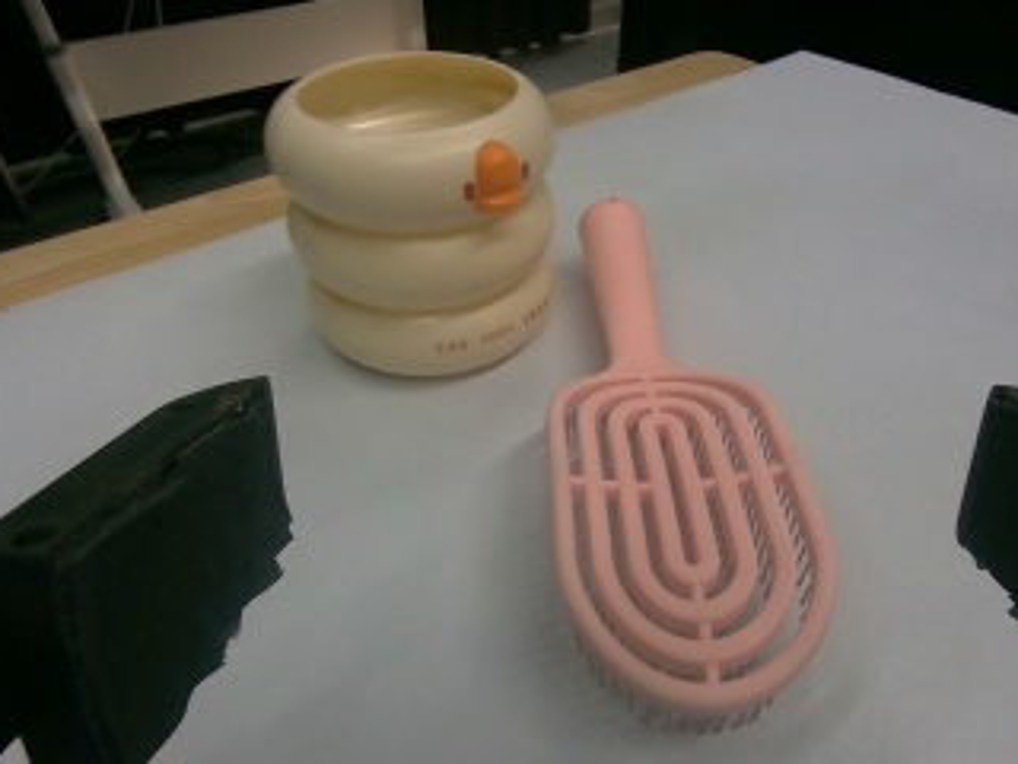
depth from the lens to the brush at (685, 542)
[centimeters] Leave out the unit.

18.9

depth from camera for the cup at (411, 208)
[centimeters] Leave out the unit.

22.2

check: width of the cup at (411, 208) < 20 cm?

Yes.

